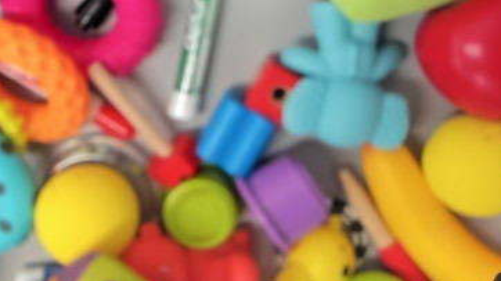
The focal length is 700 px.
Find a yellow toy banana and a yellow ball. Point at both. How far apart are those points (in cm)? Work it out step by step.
Yellow toy banana: at (457, 262), depth ≈ 43.2 cm
Yellow ball: at (476, 158), depth ≈ 40.3 cm
Gap in the image plane ≈ 6.6 cm
Depth gap = 43.2 - 40.3 = 2.9 cm
Total distance = √(gap in the image plane² + depth gap²) = √(6.6² + 2.9²) = 7.2 cm
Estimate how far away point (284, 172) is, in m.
0.418
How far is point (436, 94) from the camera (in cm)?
44.1
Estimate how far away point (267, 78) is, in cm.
41.9
